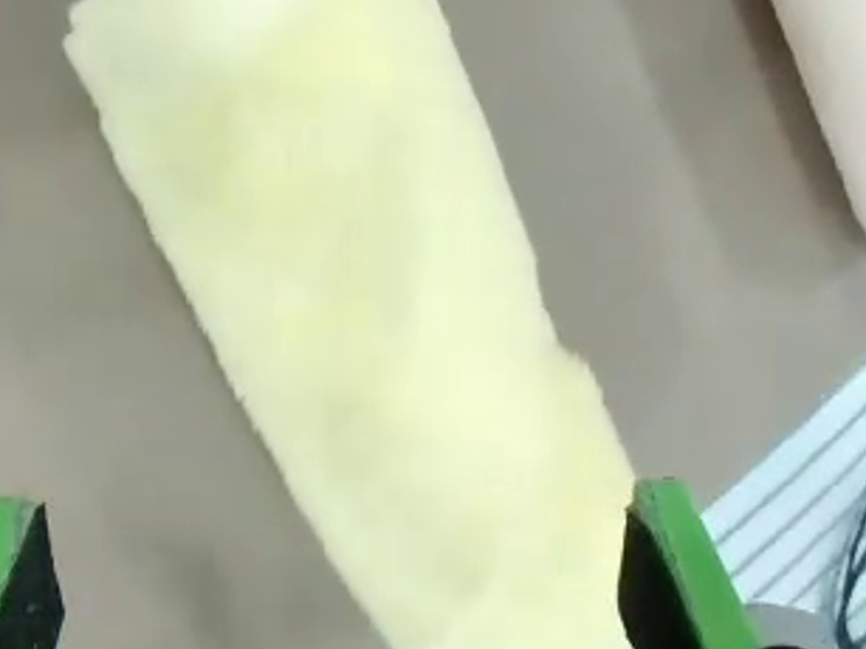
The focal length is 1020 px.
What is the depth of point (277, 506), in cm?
28.1
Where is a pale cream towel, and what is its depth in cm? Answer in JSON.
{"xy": [272, 71], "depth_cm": 19.2}
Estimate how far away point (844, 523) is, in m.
0.57
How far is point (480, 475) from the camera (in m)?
0.22
